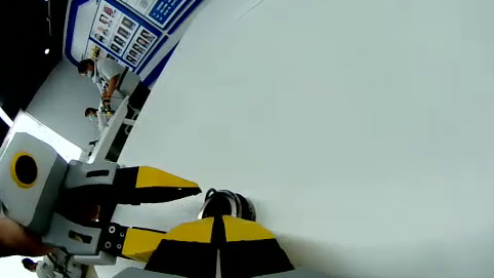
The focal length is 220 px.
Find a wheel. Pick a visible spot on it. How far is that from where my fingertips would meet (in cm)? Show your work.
Where the fingertips would meet: pixel (224, 214), depth ≈ 12.5 cm
Wheel: pixel (225, 203), depth ≈ 13.7 cm
Forward = object depth − fingertip depth = 13.7 − 12.5 = 1.2 cm
Right of the fingertips ≈ 0.1 cm
Down from the fingertips ≈ -0.3 cm
Distance = √(forward² + right² + down²) = √(1.2² + 0.1² + (-0.3)²) = 1.2 cm
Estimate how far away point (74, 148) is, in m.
3.689
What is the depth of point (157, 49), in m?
3.045
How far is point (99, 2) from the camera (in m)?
2.453
